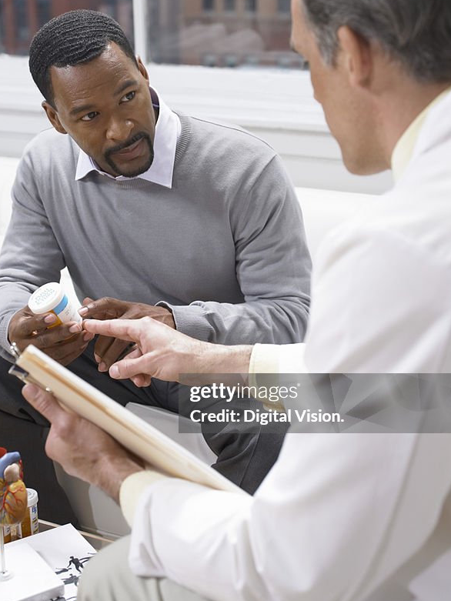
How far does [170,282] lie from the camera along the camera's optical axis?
5.91ft

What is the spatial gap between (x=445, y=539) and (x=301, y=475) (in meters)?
0.20

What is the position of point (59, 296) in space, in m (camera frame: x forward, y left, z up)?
(1.49, 0.28, 0.01)

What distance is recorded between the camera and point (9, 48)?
3.07 meters

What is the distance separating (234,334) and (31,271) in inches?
19.9

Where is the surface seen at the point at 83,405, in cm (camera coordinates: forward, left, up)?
(100, 16, -12)

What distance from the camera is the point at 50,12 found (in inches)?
121

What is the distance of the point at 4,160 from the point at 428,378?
2020 millimetres

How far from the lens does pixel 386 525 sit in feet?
2.73

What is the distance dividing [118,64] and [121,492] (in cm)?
90

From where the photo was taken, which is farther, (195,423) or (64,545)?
(195,423)

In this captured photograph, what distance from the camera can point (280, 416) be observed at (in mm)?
1661

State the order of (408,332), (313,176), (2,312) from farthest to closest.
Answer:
(313,176), (2,312), (408,332)

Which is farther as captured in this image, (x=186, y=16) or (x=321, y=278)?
(x=186, y=16)

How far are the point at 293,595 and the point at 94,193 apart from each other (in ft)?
3.70

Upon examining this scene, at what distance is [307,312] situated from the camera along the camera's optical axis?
1.71 m

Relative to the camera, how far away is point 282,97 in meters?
2.55

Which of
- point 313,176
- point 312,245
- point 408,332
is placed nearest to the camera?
point 408,332

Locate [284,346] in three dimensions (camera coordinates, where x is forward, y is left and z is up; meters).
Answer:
(1.38, -0.09, -0.07)

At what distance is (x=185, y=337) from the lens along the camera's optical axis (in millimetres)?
1444

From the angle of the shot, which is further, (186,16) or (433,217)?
(186,16)

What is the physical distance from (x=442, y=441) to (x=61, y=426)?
469 millimetres

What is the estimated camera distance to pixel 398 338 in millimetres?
797
